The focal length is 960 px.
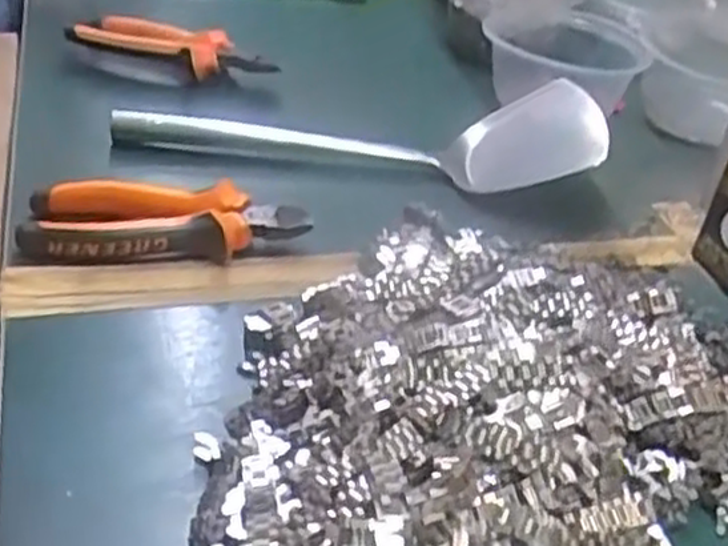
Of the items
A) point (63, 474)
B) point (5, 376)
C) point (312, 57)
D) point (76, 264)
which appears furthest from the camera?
point (312, 57)

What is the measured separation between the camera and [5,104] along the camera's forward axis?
2.164 feet

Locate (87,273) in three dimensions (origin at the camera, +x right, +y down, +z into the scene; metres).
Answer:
(-0.144, 0.000, 0.493)

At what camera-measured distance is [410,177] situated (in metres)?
0.62

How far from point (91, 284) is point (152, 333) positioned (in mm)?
51

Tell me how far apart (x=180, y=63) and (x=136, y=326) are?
291 mm

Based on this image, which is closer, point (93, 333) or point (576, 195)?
point (93, 333)

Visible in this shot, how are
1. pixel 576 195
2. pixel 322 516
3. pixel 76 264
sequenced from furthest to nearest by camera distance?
pixel 576 195, pixel 76 264, pixel 322 516

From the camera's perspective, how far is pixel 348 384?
1.355 ft

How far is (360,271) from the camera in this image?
506 millimetres

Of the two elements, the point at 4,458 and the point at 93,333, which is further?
the point at 93,333

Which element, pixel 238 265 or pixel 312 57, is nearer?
pixel 238 265

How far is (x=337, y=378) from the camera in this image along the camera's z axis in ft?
1.36

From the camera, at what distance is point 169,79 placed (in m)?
0.69

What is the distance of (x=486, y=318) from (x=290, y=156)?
230 millimetres

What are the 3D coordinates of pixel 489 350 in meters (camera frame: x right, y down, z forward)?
(0.054, 0.034, 0.417)

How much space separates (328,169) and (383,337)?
20.5 cm

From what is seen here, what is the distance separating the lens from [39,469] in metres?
0.39

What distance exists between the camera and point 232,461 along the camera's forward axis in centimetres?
38.4

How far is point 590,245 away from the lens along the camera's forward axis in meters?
0.57

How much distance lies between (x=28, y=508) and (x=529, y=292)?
24.2 cm

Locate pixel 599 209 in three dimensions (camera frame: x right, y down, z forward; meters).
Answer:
(0.148, -0.040, 0.604)

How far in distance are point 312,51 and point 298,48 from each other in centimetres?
1.3
